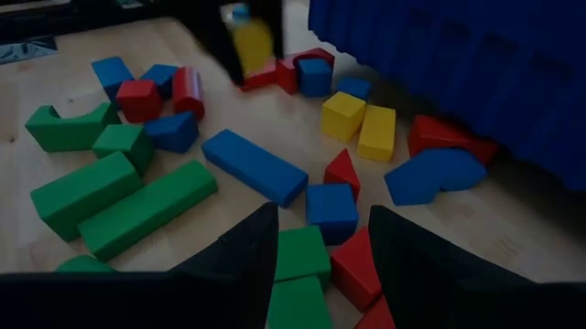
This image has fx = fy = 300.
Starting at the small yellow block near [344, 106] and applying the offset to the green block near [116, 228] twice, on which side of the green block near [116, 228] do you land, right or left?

Left.

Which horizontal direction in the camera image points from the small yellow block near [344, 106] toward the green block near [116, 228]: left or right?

Left.

